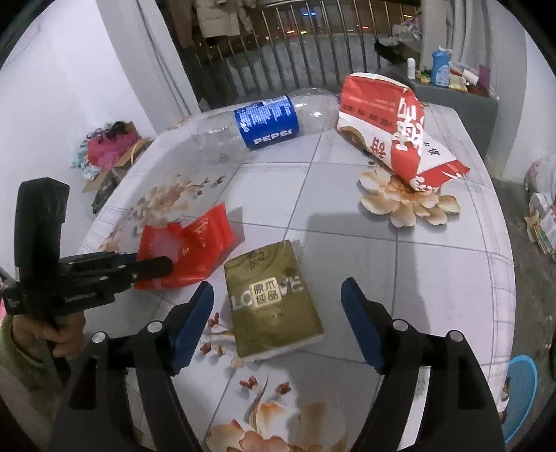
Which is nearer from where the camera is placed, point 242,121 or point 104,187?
point 242,121

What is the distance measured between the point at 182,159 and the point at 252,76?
7.378 ft

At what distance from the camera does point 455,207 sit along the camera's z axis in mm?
157

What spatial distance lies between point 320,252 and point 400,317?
8.2cm

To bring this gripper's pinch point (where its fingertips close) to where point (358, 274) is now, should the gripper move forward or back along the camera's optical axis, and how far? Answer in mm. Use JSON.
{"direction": "forward", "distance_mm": 22}

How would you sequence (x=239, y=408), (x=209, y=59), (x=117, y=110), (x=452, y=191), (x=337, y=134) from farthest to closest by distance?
(x=209, y=59) > (x=117, y=110) > (x=337, y=134) > (x=452, y=191) > (x=239, y=408)

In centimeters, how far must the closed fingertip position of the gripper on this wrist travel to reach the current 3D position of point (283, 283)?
0.7

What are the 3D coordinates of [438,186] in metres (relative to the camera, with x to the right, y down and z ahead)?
(0.174, -0.047, 0.177)

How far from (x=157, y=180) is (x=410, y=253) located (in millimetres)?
388

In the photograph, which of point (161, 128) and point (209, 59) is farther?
point (209, 59)

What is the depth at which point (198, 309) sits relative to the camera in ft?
0.286

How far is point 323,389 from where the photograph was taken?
0.107 m

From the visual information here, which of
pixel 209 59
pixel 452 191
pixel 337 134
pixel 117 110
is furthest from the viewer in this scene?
pixel 209 59

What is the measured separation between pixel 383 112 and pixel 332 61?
2.206 m

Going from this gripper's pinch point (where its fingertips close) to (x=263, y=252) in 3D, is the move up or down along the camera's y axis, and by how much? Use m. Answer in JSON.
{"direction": "up", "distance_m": 0.021}

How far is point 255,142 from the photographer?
0.881 feet

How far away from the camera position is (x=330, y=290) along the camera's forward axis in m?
0.150

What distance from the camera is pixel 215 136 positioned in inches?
10.15

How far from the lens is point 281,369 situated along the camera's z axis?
0.123 metres

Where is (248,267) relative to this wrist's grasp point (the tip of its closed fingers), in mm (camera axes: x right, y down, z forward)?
(-19, -11, 11)

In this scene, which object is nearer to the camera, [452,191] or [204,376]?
[204,376]

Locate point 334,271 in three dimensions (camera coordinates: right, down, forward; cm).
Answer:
(4.5, 3.1, 15.9)

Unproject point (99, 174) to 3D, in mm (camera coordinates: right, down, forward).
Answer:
(-1127, -354, 986)

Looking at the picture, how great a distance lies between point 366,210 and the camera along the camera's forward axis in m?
0.185

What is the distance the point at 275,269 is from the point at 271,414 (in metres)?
0.101

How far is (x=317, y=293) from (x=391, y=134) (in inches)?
6.19

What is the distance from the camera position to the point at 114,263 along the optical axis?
16.0 cm
